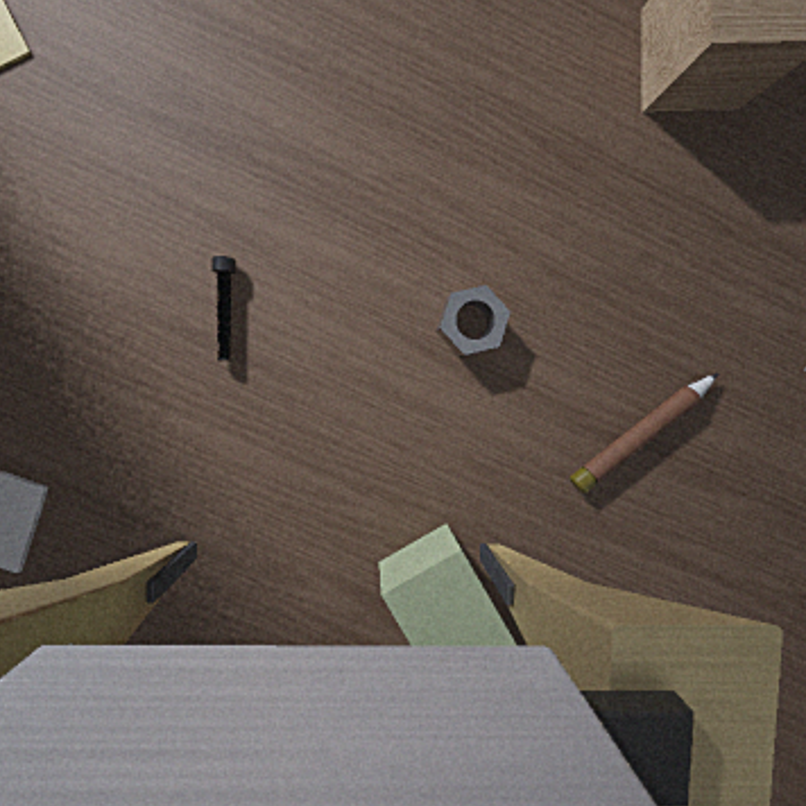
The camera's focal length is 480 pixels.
- Along the gripper frame's vertical axis, how far is the marker from where the gripper points?
[A] up 28 millimetres
[B] down 28 millimetres
- [A]
- I'm teleoperating. How do I nudge the gripper in its own frame to get to the bolt seen at column 223, row 302?
[A] left 66 millimetres, then down 99 millimetres, then forward 95 millimetres
[B] left 66 millimetres, then up 99 millimetres, then forward 95 millimetres
[C] right 66 millimetres, then up 99 millimetres, then forward 95 millimetres
[D] right 66 millimetres, then down 99 millimetres, then forward 95 millimetres
- [B]
- closer to the fingers: the nut or the cube seen at column 739, row 10
[A] the nut
[B] the cube
- [A]
- the depth at the block seen at column 440, row 596?
[A] 230 millimetres
[B] 353 millimetres
- [A]
- Is the gripper currently to the right of the spot at pixel column 261, row 515, so that it must move left?
[A] Yes
[B] No
- [A]
- Relative to the gripper's current aim, how far over and up or down is the block seen at column 440, row 596?
[A] left 44 millimetres, then up 45 millimetres
[B] right 44 millimetres, then down 45 millimetres
[C] right 44 millimetres, then up 45 millimetres
[D] left 44 millimetres, then down 45 millimetres
- [B]
- Sideways, where's the marker compared to the fingertips?
[A] right 155 millimetres
[B] left 155 millimetres
- [A]
- Would the marker remain out ahead of the end effector after it moves 200 millimetres forward?
[A] No
[B] Yes
- [A]
